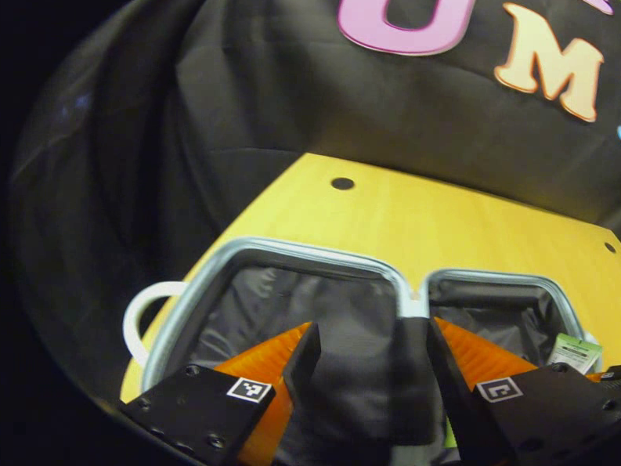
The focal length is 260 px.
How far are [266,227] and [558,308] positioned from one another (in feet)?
1.56

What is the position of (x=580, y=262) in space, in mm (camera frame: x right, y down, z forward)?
(611, 96, 321)

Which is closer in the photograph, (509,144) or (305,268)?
(305,268)

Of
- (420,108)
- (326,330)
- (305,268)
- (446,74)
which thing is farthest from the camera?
(420,108)

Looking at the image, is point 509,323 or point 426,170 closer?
point 509,323

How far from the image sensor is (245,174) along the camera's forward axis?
0.71 meters

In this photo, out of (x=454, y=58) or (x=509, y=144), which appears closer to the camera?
(x=454, y=58)

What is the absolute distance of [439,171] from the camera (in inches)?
21.62

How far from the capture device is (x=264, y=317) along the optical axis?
0.848 feet

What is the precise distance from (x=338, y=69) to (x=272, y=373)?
58.5cm

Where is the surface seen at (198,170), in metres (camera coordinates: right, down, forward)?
(-0.347, -0.201, 0.684)

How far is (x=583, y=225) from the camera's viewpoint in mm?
431

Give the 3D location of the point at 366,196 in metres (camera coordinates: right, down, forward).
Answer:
(0.115, -0.085, 0.503)

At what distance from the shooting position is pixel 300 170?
0.58 meters

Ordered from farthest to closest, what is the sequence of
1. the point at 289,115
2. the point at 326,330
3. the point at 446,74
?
the point at 289,115
the point at 446,74
the point at 326,330

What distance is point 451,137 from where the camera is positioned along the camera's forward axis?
1.550ft

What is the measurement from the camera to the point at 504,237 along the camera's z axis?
1.322 ft

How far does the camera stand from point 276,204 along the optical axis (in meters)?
0.48

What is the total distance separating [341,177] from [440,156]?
250 millimetres

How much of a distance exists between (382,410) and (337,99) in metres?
0.62

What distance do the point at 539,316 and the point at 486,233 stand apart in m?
0.24

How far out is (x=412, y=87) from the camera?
418 millimetres

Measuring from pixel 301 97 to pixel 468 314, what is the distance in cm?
59.1
